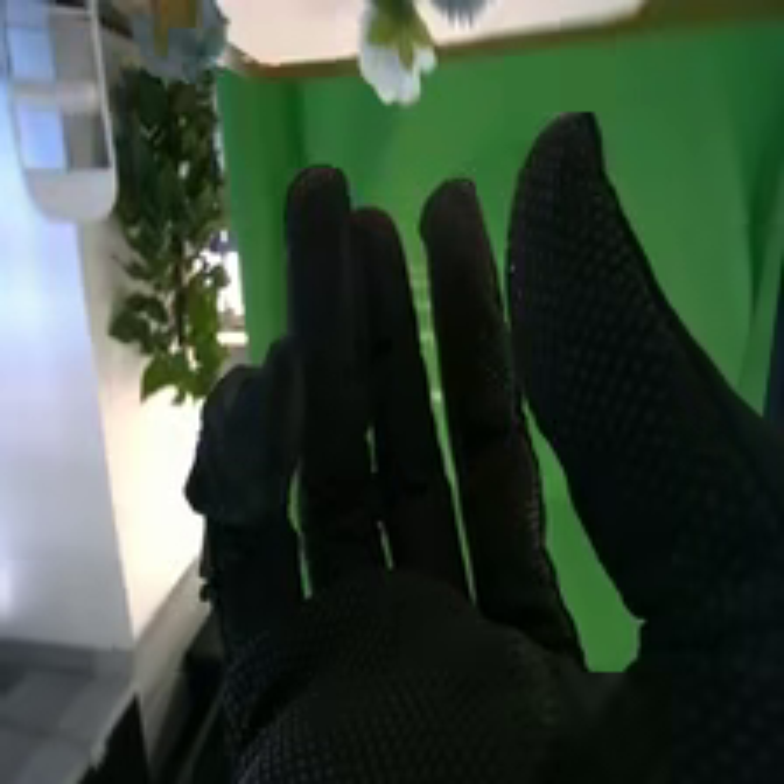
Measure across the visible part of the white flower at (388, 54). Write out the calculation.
Physical size ≈ 4.3 cm
Edges: (362, 54), (432, 54)
Size in the image = 432 - 362 = 70 px
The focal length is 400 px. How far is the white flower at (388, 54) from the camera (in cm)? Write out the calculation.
Depth = focal length × physical size / size in the image = 400 × 4.3 / 70 = 24.6 cm
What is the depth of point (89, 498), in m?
2.475
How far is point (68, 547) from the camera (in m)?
2.525
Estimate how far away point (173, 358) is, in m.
2.612
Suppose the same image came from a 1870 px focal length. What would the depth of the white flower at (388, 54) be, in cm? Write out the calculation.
Depth = focal length × physical size / size in the image = 1870 × 4.3 / 70 = 114.9 cm
